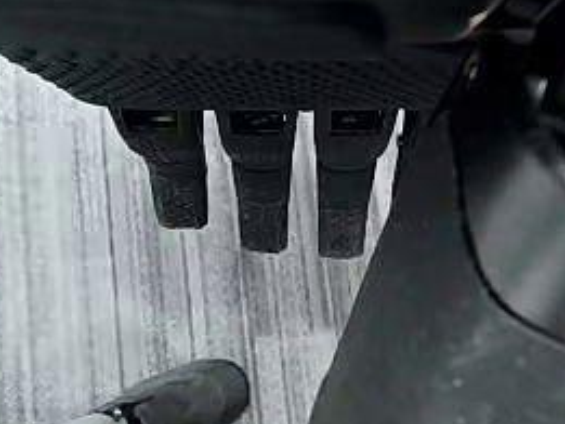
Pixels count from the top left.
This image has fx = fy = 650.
3D dist pixel (x=104, y=182) to pixel (x=390, y=239) (millimeters): 533
camera depth of pixel (x=215, y=338) (millimeters): 568
closest to lens, pixel (x=104, y=182) or pixel (x=440, y=161): pixel (x=440, y=161)
Euclidean distance pixel (x=436, y=422) to pixel (x=215, y=338) (millimeters): 518
pixel (x=390, y=239) distance from viewpoint (millimeters): 73
pixel (x=436, y=422) distance from lens (millimeters): 63
